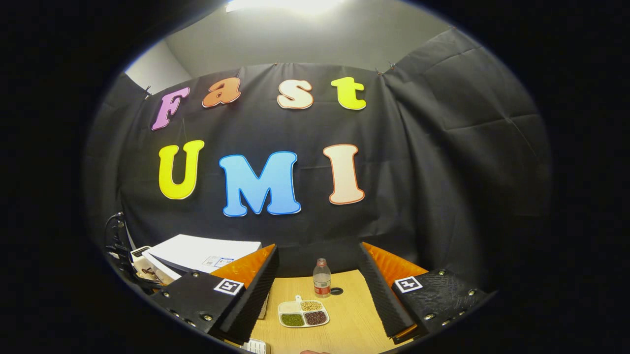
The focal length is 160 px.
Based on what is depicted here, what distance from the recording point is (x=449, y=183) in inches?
20.03

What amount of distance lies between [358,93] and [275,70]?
525 millimetres

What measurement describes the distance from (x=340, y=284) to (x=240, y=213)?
55.8 cm

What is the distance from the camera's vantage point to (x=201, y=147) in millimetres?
574

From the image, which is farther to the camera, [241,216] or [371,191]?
[371,191]

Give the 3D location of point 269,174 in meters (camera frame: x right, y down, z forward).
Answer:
(-0.202, -0.028, 0.659)

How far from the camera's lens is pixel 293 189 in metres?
0.67

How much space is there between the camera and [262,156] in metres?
0.66

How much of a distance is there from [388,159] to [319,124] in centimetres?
40.0

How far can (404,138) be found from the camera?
71.0 centimetres

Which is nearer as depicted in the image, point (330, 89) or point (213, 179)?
point (213, 179)

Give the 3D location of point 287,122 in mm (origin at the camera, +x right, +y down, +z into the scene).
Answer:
(-135, -310, 689)

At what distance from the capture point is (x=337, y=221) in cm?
68.9

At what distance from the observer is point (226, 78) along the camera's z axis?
611 millimetres

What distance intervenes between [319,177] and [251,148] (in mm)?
339

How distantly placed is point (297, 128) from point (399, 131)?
21.21 inches

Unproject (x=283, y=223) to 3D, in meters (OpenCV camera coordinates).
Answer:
(-0.143, 0.216, 0.650)

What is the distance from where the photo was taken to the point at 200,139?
574 millimetres

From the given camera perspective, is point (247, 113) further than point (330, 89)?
No

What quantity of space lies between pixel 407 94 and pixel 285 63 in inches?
30.07

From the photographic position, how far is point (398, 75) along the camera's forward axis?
2.162 feet
